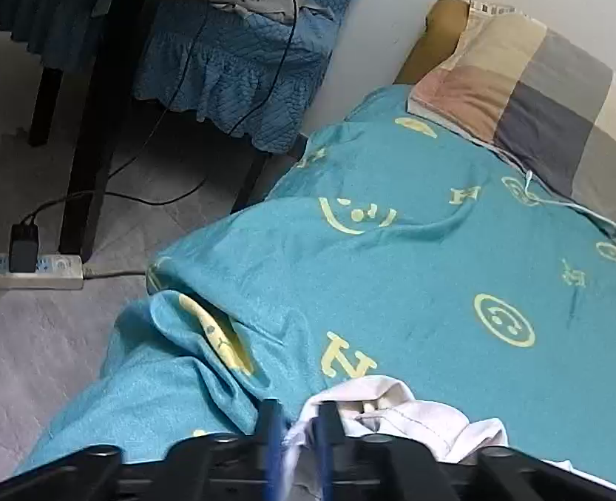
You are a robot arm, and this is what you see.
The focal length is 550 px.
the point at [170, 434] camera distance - 29.8 centimeters.
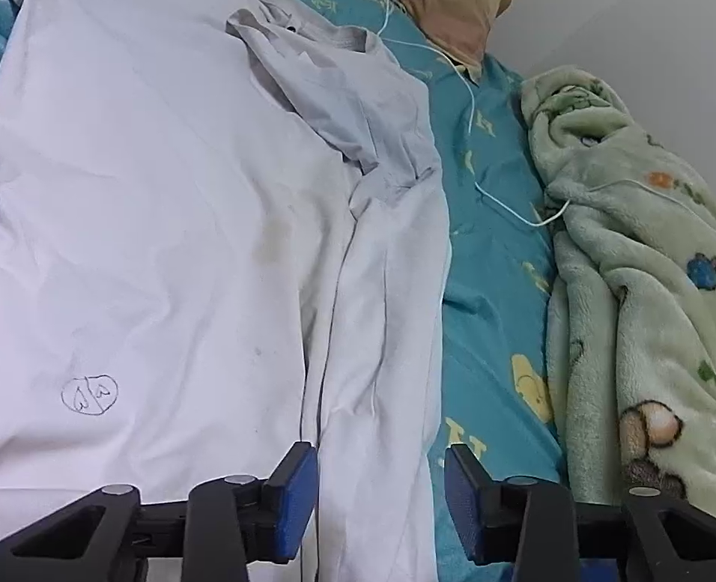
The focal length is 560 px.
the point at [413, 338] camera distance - 36.5 centimeters.
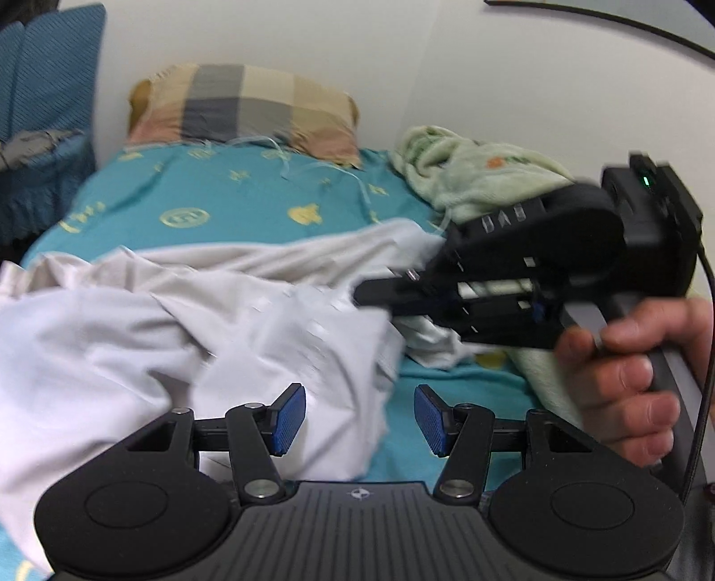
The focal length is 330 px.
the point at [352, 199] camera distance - 70.3 centimeters.
